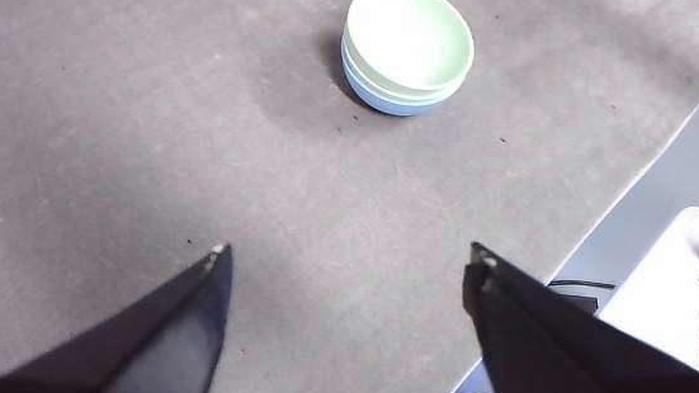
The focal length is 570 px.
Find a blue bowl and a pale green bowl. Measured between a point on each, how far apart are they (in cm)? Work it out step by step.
Blue bowl: at (378, 102), depth ≈ 61.1 cm
Pale green bowl: at (409, 39), depth ≈ 66.8 cm
Offset across the image ≈ 8.6 cm
Depth offset = 66.8 - 61.1 = 5.7 cm
Distance = sqrt(offset across the image^2 + depth offset^2) = sqrt(8.6^2 + 5.7^2) = 10.3 cm
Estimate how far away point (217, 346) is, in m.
0.123
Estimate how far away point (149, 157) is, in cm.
56.9
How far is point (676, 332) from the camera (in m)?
0.544
